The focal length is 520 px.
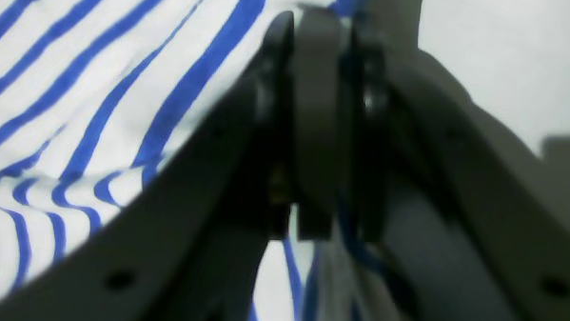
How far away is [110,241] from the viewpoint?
0.07 meters

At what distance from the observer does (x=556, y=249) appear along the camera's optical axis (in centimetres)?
6.1

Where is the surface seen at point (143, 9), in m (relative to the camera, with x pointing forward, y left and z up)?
(0.176, 0.047, 0.051)

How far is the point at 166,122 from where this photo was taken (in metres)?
0.16

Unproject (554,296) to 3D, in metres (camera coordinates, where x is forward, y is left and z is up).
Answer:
(0.056, -0.030, -0.015)

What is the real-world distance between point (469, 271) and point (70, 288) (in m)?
0.05

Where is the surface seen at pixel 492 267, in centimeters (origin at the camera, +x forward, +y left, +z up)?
(6.0, -2.4, -1.2)

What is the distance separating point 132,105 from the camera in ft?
0.54

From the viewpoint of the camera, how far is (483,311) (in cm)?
6.2

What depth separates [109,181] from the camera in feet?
0.56

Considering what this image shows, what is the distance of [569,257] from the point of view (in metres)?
0.06

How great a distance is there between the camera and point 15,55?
20.3 centimetres

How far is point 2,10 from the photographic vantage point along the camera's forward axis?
20.4 centimetres
